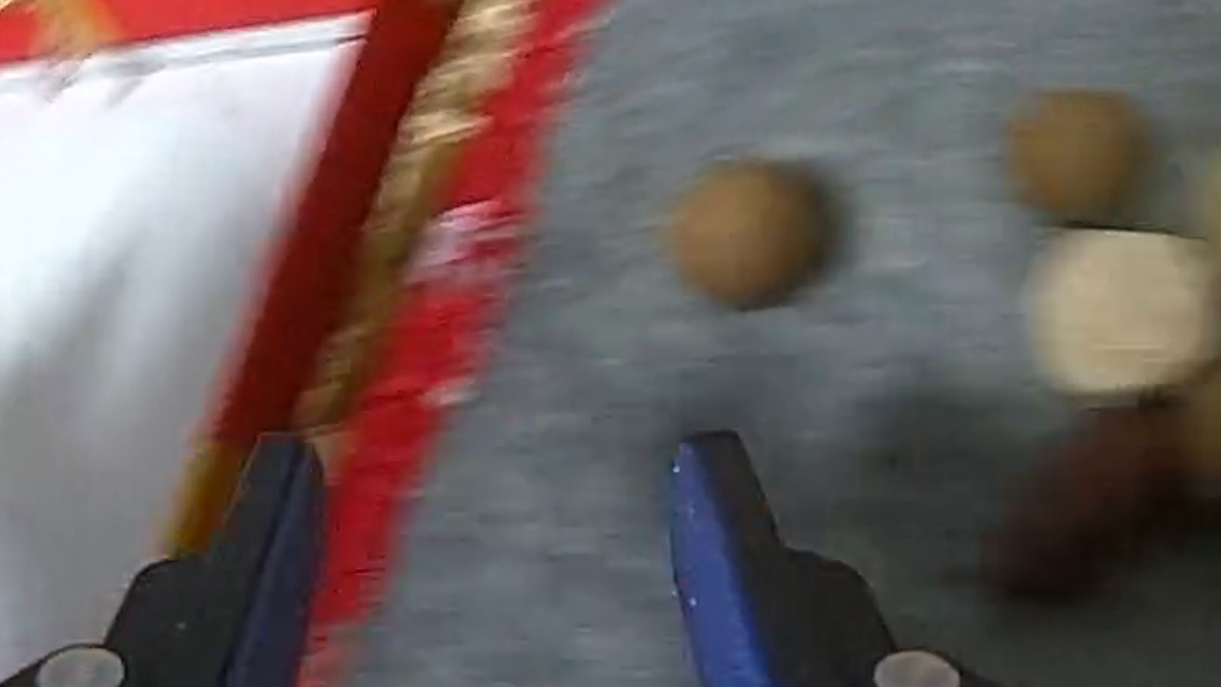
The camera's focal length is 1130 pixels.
Could a parallel gripper set to 2 inches close around the brown fruit at <753, 221>? Return a boolean.
=> true
How far off is the brown fruit at <753, 221> from whoever took this picture, in inches? Roughly is fine.
=> 6
